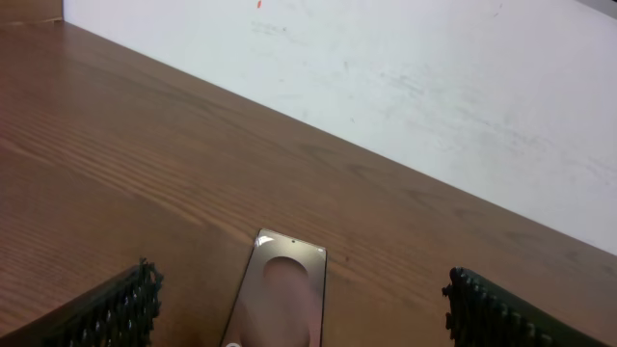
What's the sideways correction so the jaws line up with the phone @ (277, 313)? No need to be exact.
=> left 0.03 metres
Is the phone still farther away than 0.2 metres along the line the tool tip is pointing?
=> no
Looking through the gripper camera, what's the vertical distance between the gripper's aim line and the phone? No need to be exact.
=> down 0.15 metres
